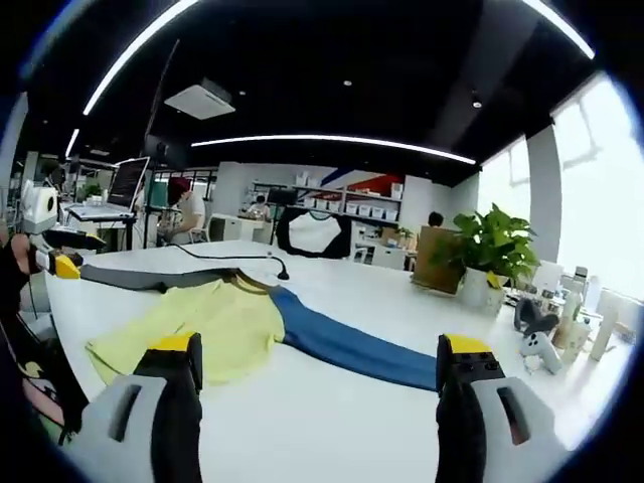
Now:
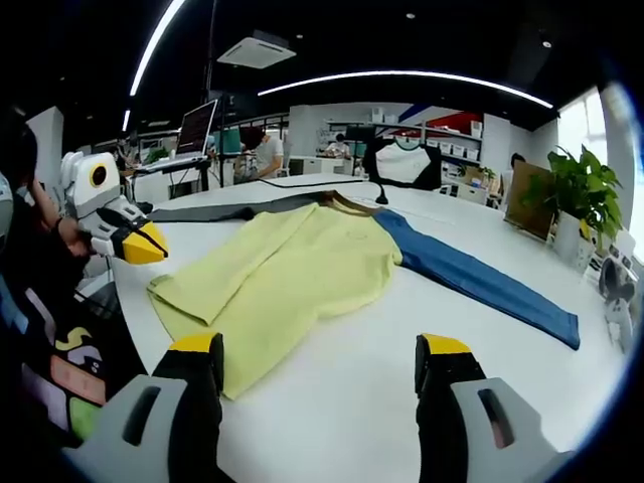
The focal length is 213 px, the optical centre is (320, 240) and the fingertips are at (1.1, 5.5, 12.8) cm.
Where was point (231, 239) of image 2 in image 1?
[147, 311]
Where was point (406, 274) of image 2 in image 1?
[283, 350]
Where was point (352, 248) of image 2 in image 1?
[243, 324]
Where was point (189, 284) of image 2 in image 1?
[117, 347]
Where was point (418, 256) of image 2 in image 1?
[297, 334]
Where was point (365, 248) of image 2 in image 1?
[254, 325]
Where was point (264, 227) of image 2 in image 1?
[173, 302]
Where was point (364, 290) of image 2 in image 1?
[244, 364]
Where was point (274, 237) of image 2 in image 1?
[181, 312]
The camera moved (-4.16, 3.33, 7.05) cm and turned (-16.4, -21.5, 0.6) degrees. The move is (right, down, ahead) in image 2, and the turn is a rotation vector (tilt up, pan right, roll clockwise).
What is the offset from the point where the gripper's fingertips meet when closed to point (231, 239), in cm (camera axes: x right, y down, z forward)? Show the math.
Match in image 1: (147, 311)
Lens distortion: too large to triangulate
Depth ≈ 29.4 cm
Right of the camera ≈ -13.0 cm
Down from the camera ≈ -0.1 cm
From the fingertips = (right, down, depth) − fingertips = (-13.0, -0.1, 29.4) − (1.1, 5.5, 12.8) = (-14.1, -5.6, 16.6) cm
Between the fingers? no
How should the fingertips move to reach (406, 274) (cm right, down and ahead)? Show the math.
Match in image 1: (283, 350)
Lens distortion: too large to triangulate
Depth ≈ 24.3 cm
Right of the camera ≈ 10.5 cm
Down from the camera ≈ 4.1 cm
From the fingertips = (right, down, depth) − fingertips = (10.5, 4.1, 24.3) − (1.1, 5.5, 12.8) = (9.4, -1.4, 11.5) cm
Between the fingers? no
